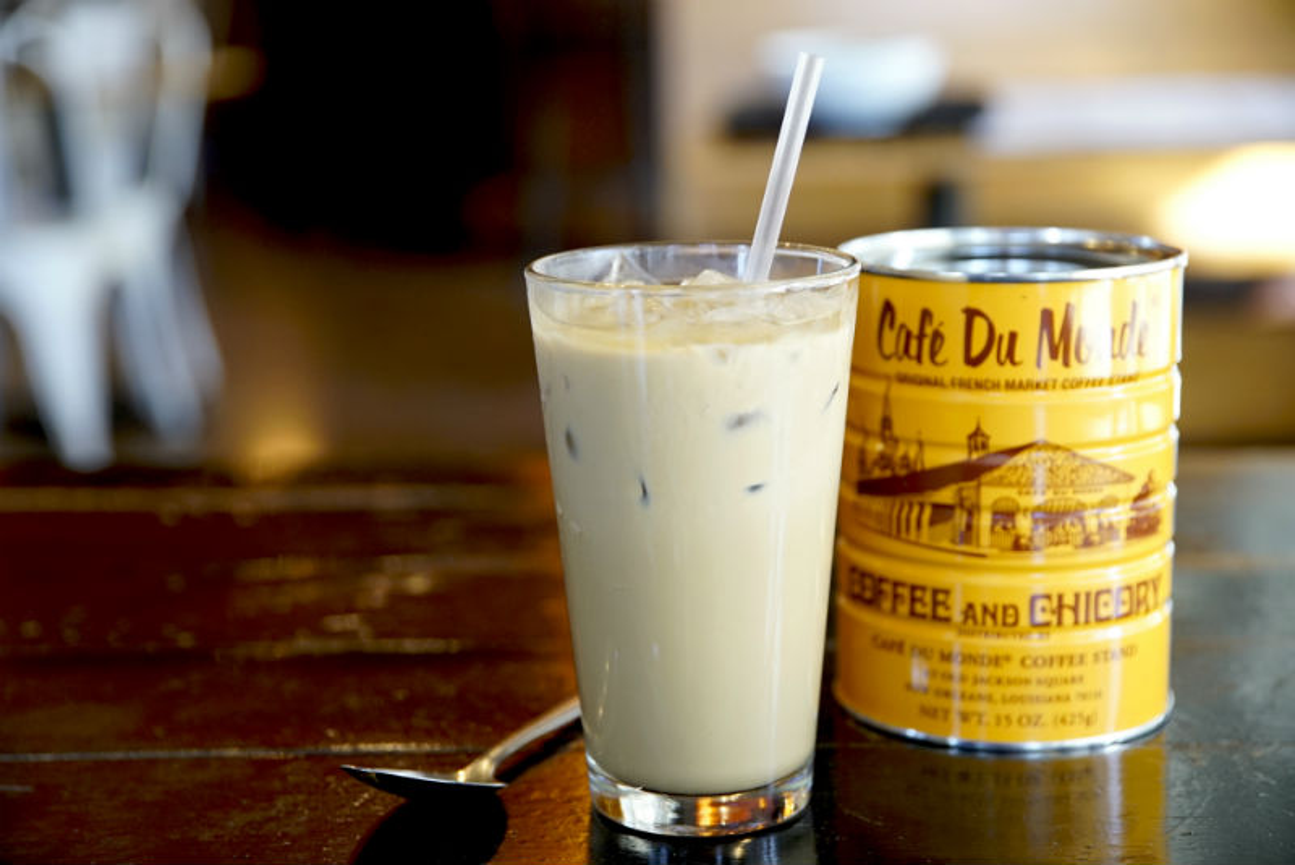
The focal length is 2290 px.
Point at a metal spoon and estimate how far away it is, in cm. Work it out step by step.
Pixel: (473, 768)
Endpoints: (356, 779), (578, 718)
Size in pixels = √((578 − 356)² + (779 − 718)²) = 230 px
Physical size ≈ 6.3 cm
Distance from the camera = focal length × physical size ÷ size in pixels = 2290 × 6.3 ÷ 230 = 62.7 cm
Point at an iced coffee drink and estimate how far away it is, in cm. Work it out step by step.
Pixel: (696, 517)
Endpoints: (687, 245), (701, 833)
Size in pixels = √((701 − 687)² + (833 − 245)²) = 588 px
Physical size ≈ 15.2 cm
Distance from the camera = focal length × physical size ÷ size in pixels = 2290 × 15.2 ÷ 588 = 59.2 cm
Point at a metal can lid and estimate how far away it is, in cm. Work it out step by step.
Pixel: (1012, 253)
Endpoints: (840, 247), (1184, 256)
Size in pixels = √((1184 − 840)² + (256 − 247)²) = 344 px
Physical size ≈ 10.2 cm
Distance from the camera = focal length × physical size ÷ size in pixels = 2290 × 10.2 ÷ 344 = 67.9 cm
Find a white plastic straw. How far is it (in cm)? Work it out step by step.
Pixel: (784, 167)
Endpoints: (753, 281), (813, 54)
Size in pixels = √((813 − 753)² + (281 − 54)²) = 235 px
Physical size ≈ 6.1 cm
Distance from the camera = focal length × physical size ÷ size in pixels = 2290 × 6.1 ÷ 235 = 59.4 cm
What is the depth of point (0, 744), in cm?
66.7
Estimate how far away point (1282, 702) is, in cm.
67.7
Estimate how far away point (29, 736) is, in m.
0.671
